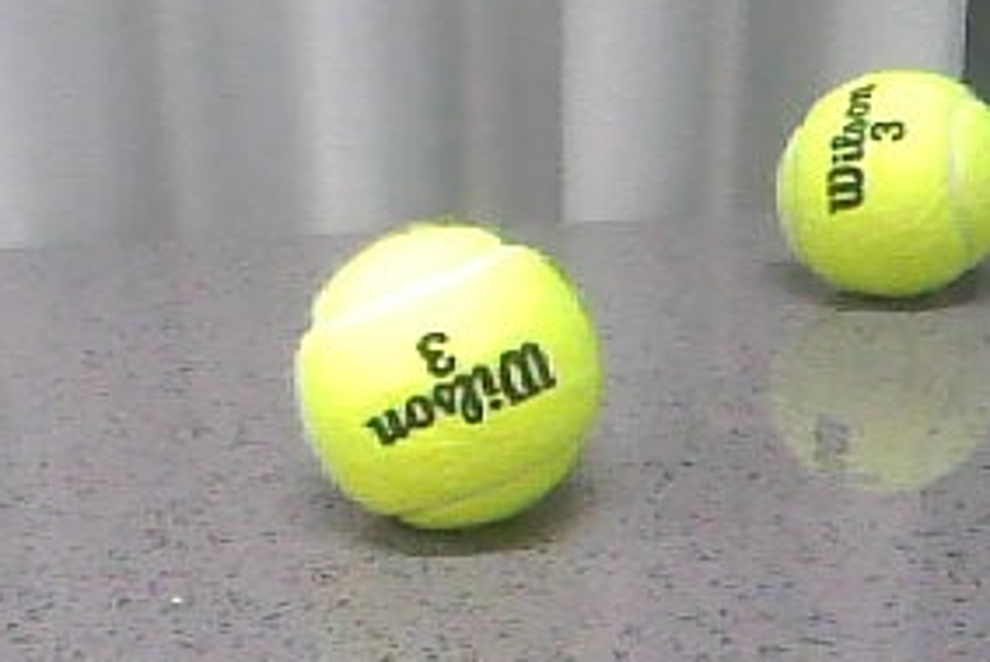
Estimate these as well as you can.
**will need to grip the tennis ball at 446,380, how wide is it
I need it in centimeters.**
roughly 6.7 centimeters

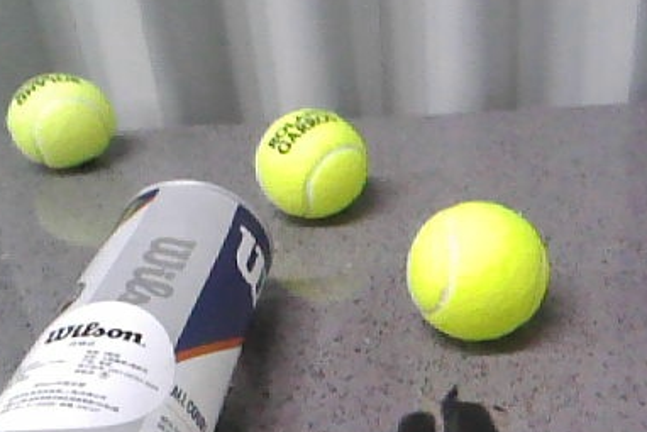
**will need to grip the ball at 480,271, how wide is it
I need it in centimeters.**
roughly 6.5 centimeters

